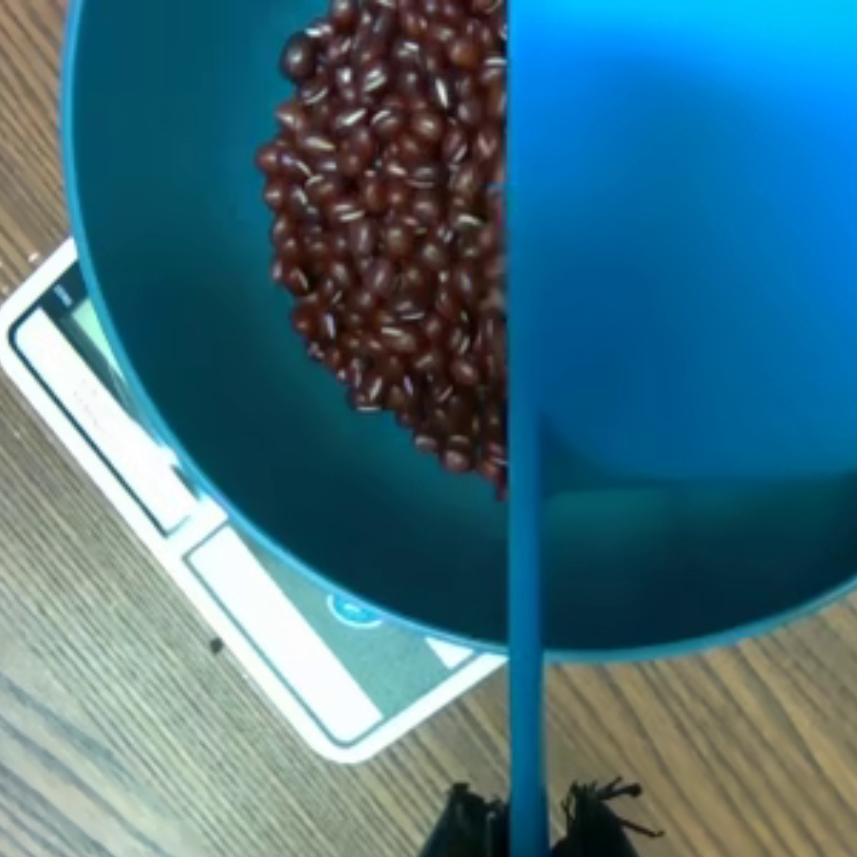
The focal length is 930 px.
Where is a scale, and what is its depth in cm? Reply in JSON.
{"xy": [357, 679], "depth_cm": 24.3}
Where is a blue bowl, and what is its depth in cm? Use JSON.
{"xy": [687, 568], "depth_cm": 17.5}
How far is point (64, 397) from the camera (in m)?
0.239
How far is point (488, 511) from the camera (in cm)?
20.1
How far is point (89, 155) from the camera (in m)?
0.149
